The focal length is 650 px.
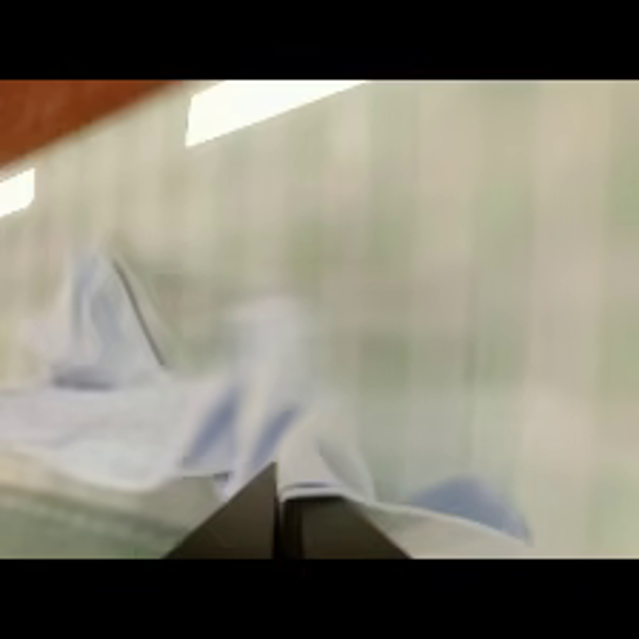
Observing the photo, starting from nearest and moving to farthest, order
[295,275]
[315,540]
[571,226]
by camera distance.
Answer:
[315,540] → [571,226] → [295,275]

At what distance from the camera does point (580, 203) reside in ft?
1.14

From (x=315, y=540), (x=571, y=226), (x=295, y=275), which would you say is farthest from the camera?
(x=295, y=275)

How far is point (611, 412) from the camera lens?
345 millimetres

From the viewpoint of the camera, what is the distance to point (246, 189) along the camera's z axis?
1.692 ft

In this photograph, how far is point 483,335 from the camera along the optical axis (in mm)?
390

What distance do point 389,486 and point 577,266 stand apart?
0.578 ft

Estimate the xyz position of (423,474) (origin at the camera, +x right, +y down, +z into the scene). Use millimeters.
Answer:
(92, 76, 412)

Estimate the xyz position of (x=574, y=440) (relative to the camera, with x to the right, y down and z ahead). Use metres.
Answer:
(0.162, 0.047, 0.357)

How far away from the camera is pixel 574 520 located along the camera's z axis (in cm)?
35.6

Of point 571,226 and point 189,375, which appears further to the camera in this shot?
point 189,375

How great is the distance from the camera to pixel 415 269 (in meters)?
0.42

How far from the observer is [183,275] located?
56.4 cm

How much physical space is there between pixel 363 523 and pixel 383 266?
30.4 centimetres

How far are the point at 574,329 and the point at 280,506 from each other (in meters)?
0.25

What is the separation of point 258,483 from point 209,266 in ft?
1.28

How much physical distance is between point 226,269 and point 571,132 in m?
0.27

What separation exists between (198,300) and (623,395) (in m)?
0.33

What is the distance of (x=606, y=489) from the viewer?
1.137ft

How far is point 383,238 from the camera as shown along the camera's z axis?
0.43 m

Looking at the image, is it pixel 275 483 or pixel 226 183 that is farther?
pixel 226 183

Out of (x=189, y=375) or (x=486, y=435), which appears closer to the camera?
(x=486, y=435)

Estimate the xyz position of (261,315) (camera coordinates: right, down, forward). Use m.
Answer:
(-0.013, -0.031, 0.505)
